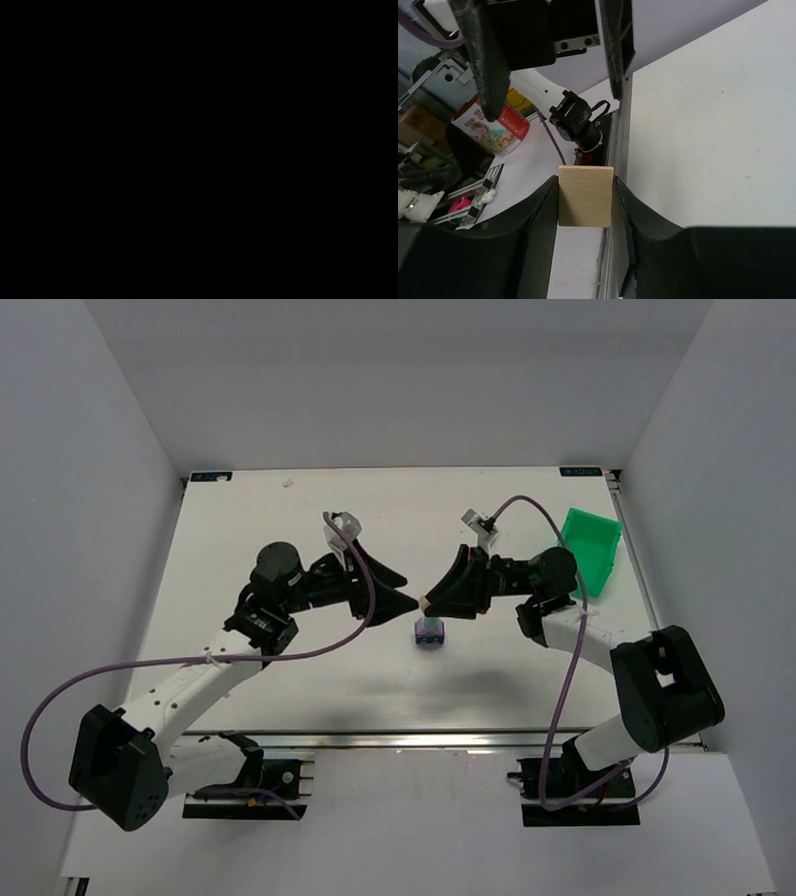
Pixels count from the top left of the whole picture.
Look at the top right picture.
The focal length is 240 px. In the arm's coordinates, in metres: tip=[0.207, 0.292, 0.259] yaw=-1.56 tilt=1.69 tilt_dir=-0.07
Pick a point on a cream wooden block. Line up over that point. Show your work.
Cream wooden block: at (585, 196)
Spot straight below the gripper: (705, 294)
Error right in the picture ≈ 0.004 m
Error up in the picture ≈ -0.016 m (as if seen from straight overhead; perspective puts the point's pixel above the landing spot)
Picture right, in the arm's axes = (cos(yaw), sin(yaw)) = (cos(-1.56), sin(-1.56)) = (0.011, -1.000)
Picture up, in the arm's axes = (-sin(yaw), cos(yaw)) = (1.000, 0.011)
Move = error right * picture right + error up * picture up = 0.004 * (0.011, -1.000) + (-0.016) * (1.000, 0.011) = (-0.016, -0.004) m
New position = tip + move = (0.207, 0.292) + (-0.016, -0.004) = (0.191, 0.288) m
Distance to move = sqrt((-0.016)^2 + (-0.004)^2) = 0.016 m
Lined up before moving (within 0.02 m)? 0.016 < 0.02, so yes
